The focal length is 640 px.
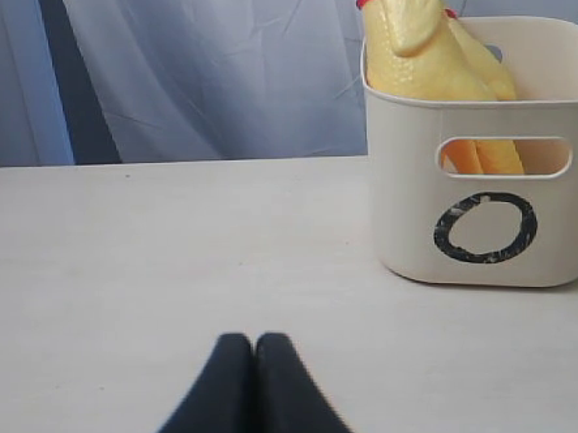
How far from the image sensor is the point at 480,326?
0.44 metres

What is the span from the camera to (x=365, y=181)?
25.04 inches

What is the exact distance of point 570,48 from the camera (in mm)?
574

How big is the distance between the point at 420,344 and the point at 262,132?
50.7 centimetres

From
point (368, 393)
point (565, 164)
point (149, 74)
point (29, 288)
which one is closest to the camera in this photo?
point (368, 393)

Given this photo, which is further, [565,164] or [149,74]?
[149,74]

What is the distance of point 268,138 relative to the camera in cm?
87.7

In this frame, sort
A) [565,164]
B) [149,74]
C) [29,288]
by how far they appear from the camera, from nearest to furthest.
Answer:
[565,164], [29,288], [149,74]

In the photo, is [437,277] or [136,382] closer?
[136,382]

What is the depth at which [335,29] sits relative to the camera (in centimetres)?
78.2

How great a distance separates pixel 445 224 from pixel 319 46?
1.368ft

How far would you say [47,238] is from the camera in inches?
22.03

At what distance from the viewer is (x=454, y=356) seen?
412mm

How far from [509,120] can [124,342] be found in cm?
28.2

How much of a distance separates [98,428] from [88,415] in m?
0.01

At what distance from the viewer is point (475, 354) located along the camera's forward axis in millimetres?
413

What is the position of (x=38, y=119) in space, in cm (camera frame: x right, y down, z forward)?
(-41.9, -16.3, 105.2)

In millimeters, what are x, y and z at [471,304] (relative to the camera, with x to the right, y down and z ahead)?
(127, 61, 459)

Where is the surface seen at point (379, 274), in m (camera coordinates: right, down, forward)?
(0.068, 0.044, 0.495)

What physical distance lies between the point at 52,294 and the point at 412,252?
0.27 meters

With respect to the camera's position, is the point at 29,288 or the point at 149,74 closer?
the point at 29,288

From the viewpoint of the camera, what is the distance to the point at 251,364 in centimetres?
10.1

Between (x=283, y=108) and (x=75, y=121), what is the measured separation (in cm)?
35.8
